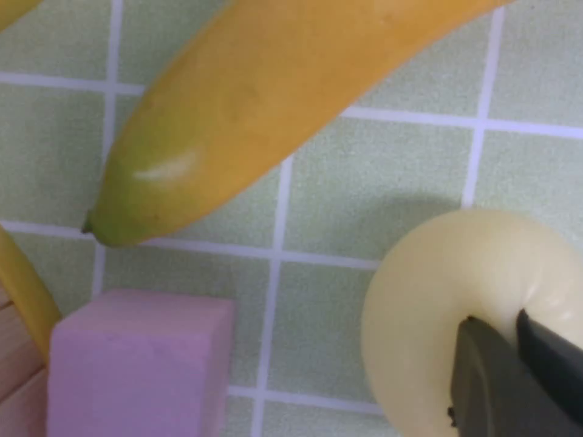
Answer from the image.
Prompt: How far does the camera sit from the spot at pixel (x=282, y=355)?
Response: Maybe 6.0 in.

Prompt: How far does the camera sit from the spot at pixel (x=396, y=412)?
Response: Maybe 4.7 in.

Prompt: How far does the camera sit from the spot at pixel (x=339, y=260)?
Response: Maybe 5.9 in.

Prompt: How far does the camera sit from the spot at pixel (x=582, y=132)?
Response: Maybe 5.7 in.

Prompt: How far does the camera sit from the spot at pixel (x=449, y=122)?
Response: Maybe 5.7 in.

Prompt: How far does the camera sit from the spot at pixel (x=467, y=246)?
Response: Maybe 4.6 in.

